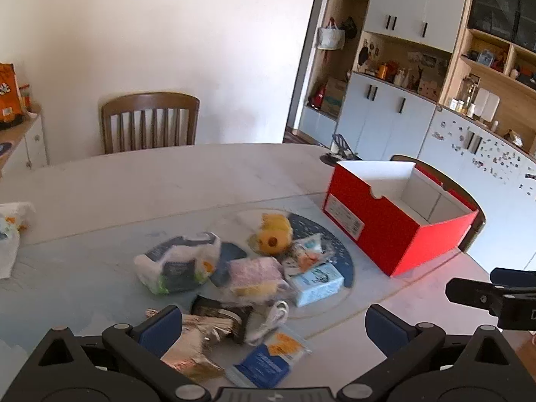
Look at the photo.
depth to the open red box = 413 mm.
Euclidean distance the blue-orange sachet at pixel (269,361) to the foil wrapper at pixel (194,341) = 82 mm.
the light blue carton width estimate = 44 mm.
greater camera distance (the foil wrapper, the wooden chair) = The wooden chair.
